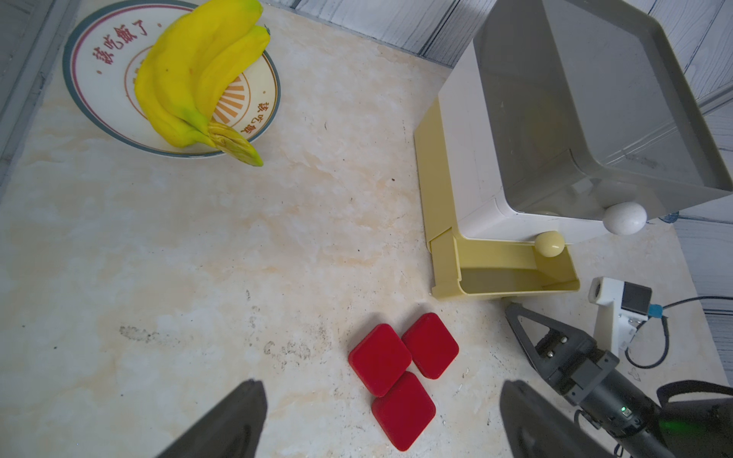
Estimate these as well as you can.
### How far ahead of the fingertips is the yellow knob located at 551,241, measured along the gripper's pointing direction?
~19.1 centimeters

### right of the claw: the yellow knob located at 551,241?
yep

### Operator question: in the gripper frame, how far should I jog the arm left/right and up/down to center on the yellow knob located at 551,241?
right 19.3 centimeters, then down 3.8 centimeters

